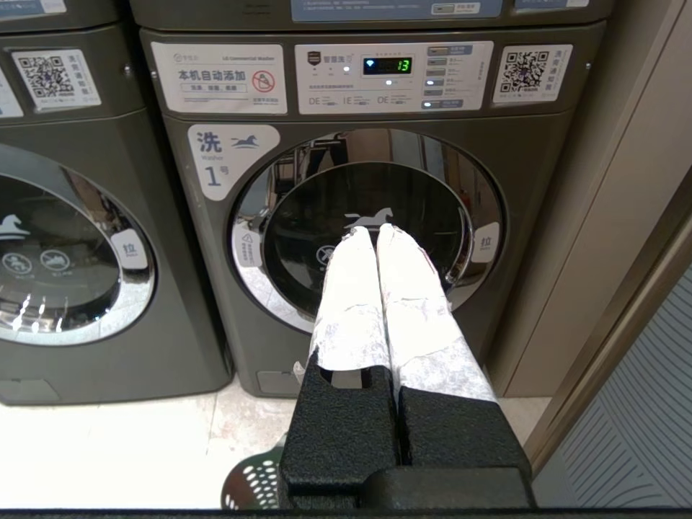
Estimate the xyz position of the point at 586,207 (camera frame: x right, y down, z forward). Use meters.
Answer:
(0.442, -0.095, 0.876)

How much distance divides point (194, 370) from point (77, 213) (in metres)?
0.547

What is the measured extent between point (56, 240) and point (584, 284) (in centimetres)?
109.3

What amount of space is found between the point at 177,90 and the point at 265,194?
8.74 inches

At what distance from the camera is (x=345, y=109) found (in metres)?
0.726

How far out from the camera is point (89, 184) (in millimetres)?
830

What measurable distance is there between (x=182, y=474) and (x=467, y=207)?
962 mm

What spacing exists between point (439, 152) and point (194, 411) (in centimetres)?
98.6

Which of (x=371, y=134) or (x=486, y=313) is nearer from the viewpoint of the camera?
(x=371, y=134)

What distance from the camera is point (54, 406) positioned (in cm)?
131.3

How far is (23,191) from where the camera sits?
2.739 feet

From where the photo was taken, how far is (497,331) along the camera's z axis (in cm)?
125.9

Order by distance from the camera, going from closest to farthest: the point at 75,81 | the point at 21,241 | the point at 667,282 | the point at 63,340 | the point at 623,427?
the point at 667,282, the point at 623,427, the point at 75,81, the point at 21,241, the point at 63,340

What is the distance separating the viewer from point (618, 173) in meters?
0.823

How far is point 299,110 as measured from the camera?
0.724 metres

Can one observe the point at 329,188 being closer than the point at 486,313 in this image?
Yes

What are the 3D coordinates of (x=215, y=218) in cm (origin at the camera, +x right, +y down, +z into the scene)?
(-24.2, -7.7, 87.6)

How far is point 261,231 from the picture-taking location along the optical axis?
899 millimetres

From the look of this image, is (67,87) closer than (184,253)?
Yes

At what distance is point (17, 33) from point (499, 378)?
1.277 meters

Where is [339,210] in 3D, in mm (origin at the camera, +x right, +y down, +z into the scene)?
(-13, -90, 884)

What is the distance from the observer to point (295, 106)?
72.0 centimetres

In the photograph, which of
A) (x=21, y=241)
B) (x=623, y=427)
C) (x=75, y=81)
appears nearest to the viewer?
(x=623, y=427)
